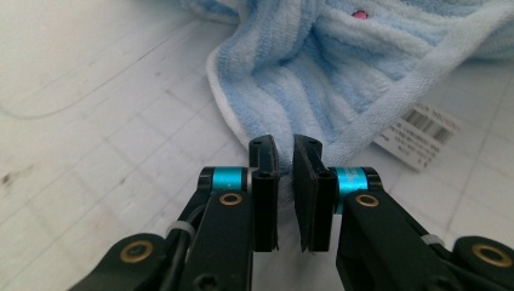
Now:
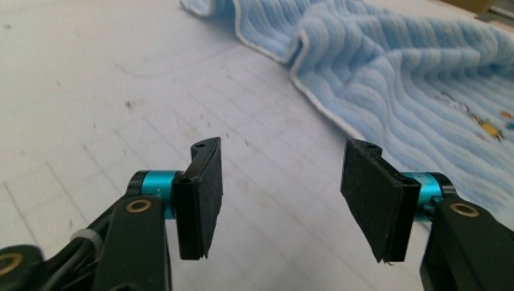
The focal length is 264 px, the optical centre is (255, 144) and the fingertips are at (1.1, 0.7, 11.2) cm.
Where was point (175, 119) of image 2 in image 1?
[79, 195]
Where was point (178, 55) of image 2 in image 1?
[92, 66]
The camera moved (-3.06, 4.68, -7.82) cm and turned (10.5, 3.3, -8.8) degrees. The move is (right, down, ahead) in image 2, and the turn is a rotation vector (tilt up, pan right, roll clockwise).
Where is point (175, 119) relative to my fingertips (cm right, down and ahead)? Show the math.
Same point in image 1: (79, 195)
Lens distortion: small
Without the rotation = (79, 195) rotated by (-10.5, -3.3, 8.8) degrees = (37, 219)
Shift in x = 37 − 175 = -138 px
Pixels from centre = 37 − 255 = -218 px
Depth = (focal length × move right − pixels from centre × move ahead) / shift = (264 × (-3.06) − (-218) × (-7.82)) / (-138) = (-807.84 − 1704.76) / (-138) = -2512.6 / (-138) = 18.2 cm
Right of the camera = (x − centre x) × depth / focal length = (175 − 255) × 18.2 / 264 = -5.5 cm
Down from the camera = (y − centre y) × depth / focal length = (119 − 144) × 18.2 / 264 = -1.7 cm
From the fingertips = (right, down, depth) − fingertips = (-5.5, -1.7, 18.2) − (1.1, 0.7, 11.2) = (-6.6, -2.4, 7.0) cm
If I closed now, would that point be between the fingertips? no
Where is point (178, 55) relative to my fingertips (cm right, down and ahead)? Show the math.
Same point in image 1: (92, 66)
Lens distortion: small
Without the rotation = (92, 66) rotated by (-10.5, -3.3, 8.8) degrees = (89, 90)
Shift in x = 89 − 178 = -89 px
Pixels from centre = 89 − 255 = -166 px
Depth = (focal length × move right − pixels from centre × move ahead) / shift = (264 × (-3.06) − (-166) × (-7.82)) / (-89) = (-807.84 − 1298.12) / (-89) = -2105.96 / (-89) = 23.7 cm
Right of the camera = (x − centre x) × depth / focal length = (178 − 255) × 23.7 / 264 = -6.9 cm
Down from the camera = (y − centre y) × depth / focal length = (55 − 144) × 23.7 / 264 = -8.0 cm
From the fingertips = (right, down, depth) − fingertips = (-6.9, -8.0, 23.7) − (1.1, 0.7, 11.2) = (-8.0, -8.7, 12.5) cm
If I closed now, would that point be between the fingertips? no
